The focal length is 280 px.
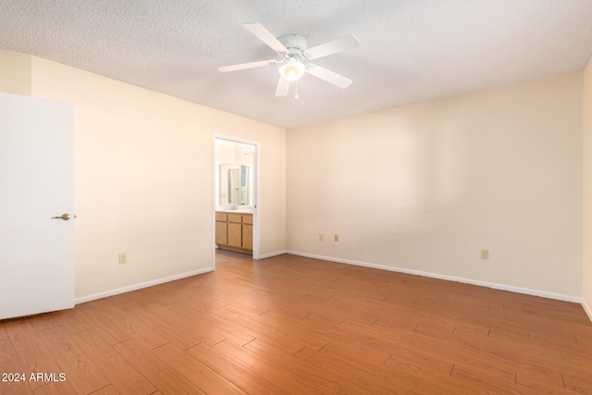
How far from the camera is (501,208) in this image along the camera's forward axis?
3258 mm

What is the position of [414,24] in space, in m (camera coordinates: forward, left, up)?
(2.07, -0.89, 1.29)

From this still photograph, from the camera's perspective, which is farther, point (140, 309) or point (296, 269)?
point (296, 269)

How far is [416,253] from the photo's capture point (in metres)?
3.88

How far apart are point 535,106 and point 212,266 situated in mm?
4520

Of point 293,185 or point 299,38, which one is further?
point 293,185

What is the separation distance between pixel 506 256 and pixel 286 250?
11.4ft

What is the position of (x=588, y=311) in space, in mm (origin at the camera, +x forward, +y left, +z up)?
(2543, -2691, -1046)

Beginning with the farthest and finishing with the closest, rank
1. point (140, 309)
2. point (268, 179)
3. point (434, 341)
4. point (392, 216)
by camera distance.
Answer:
point (268, 179) → point (392, 216) → point (140, 309) → point (434, 341)

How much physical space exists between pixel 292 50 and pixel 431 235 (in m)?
2.95

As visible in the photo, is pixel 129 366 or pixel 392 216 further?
pixel 392 216

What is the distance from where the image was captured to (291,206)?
17.5 feet

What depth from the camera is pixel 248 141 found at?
4613 millimetres

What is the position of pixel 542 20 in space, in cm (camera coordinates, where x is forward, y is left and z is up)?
(201, -179, 128)

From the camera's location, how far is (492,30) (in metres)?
2.13

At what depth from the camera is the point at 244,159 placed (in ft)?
20.3

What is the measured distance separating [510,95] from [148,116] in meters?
4.30

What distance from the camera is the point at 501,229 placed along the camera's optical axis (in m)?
3.26

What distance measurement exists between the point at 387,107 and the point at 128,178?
359 centimetres

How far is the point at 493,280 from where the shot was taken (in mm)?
3309

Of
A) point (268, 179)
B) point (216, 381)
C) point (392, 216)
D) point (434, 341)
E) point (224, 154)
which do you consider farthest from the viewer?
point (224, 154)

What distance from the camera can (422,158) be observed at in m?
3.83

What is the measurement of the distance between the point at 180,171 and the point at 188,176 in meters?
0.12
